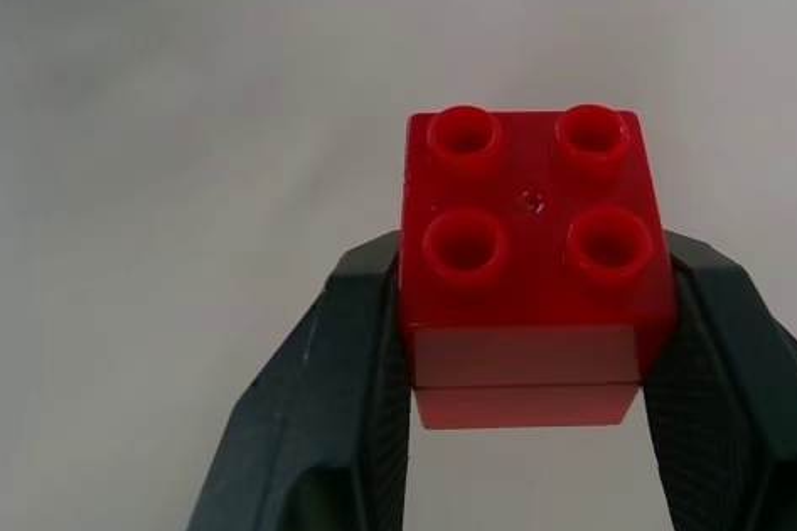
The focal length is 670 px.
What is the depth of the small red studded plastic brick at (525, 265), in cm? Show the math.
Actual size: about 3.1 cm
Opposite edges: (399, 268), (670, 263)
Size in the image = sqrt((670 - 399)^2 + (268 - 263)^2) = 271 px
Distance from the camera = focal length * actual size / size in the image = 670 * 3.1 / 271 = 7.7 cm
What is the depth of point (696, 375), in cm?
6.8
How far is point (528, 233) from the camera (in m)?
0.078
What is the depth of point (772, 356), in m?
0.064
